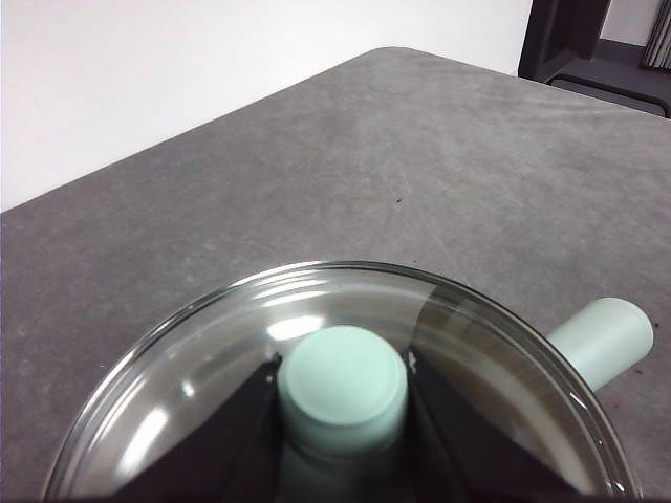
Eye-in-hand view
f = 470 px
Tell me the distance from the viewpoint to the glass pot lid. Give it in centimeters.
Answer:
15.7
